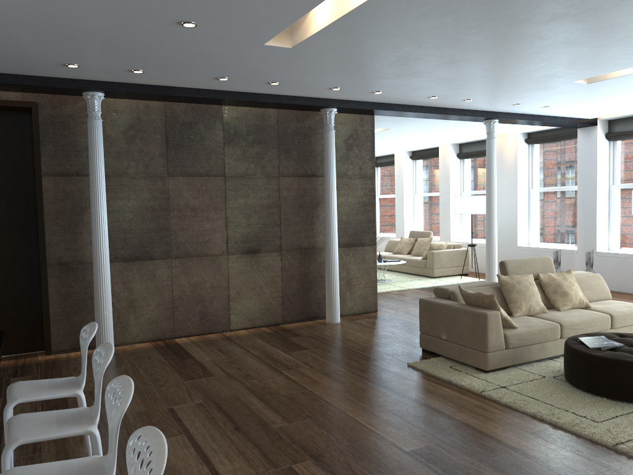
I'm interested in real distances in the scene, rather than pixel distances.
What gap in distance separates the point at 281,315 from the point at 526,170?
6683 millimetres

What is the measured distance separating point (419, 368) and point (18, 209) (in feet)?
15.4

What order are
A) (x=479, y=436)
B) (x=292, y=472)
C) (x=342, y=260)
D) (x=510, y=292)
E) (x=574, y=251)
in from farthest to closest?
(x=574, y=251), (x=342, y=260), (x=510, y=292), (x=479, y=436), (x=292, y=472)

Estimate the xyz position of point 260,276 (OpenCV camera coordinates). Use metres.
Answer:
(-0.74, 0.52, 7.28)

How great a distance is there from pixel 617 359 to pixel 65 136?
5860 mm

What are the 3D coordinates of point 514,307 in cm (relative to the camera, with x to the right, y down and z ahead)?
(208, 74, 577)

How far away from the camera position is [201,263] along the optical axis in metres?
6.90

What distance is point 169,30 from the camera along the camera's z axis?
4.27 m

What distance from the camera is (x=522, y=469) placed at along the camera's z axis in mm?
3298

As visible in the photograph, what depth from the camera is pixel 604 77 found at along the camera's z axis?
21.1 feet

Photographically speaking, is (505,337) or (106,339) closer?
(505,337)

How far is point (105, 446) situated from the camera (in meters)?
3.74

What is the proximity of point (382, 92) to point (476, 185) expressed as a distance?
6.68m

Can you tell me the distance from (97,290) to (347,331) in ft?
9.93

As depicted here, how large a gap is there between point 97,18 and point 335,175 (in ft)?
13.0

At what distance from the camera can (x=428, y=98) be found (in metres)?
7.27

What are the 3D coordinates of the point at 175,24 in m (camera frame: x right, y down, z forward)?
(-1.06, -1.61, 4.13)

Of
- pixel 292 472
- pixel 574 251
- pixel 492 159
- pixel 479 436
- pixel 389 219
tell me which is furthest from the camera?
pixel 389 219

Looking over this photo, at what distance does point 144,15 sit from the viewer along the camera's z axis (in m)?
3.93

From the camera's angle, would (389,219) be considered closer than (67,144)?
No

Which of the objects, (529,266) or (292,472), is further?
(529,266)

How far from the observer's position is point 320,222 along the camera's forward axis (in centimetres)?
766

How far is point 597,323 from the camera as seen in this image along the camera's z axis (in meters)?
5.74
